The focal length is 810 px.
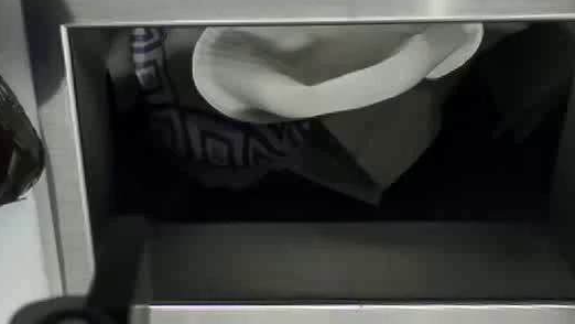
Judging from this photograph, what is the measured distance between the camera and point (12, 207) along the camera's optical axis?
38.4 cm

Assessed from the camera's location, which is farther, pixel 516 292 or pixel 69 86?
pixel 516 292

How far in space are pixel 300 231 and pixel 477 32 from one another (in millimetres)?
162

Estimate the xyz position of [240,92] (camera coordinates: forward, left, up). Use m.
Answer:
(0.507, 0.030, 0.044)

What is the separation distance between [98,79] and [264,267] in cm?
13.9

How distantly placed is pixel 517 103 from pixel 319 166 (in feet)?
0.547

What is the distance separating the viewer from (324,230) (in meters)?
0.477

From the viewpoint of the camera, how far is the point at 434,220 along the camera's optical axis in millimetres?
500

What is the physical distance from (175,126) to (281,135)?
0.081 metres

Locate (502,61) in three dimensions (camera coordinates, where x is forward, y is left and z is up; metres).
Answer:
(0.642, -0.164, 0.078)

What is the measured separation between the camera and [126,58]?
0.559 meters

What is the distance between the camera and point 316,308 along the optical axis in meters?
0.426

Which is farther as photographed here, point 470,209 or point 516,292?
point 470,209

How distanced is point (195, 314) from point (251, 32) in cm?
17.9

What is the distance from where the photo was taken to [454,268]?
44.8 cm

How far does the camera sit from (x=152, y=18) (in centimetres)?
34.4

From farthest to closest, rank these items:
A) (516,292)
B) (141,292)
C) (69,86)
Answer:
1. (516,292)
2. (69,86)
3. (141,292)

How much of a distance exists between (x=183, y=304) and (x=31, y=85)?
0.142m

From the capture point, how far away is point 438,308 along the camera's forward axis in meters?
0.428

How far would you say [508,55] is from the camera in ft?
2.086

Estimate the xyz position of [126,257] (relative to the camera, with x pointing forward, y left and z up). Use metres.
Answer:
(0.137, 0.028, -0.016)

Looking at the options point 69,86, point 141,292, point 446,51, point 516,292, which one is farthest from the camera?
point 446,51

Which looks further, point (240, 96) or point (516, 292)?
point (240, 96)
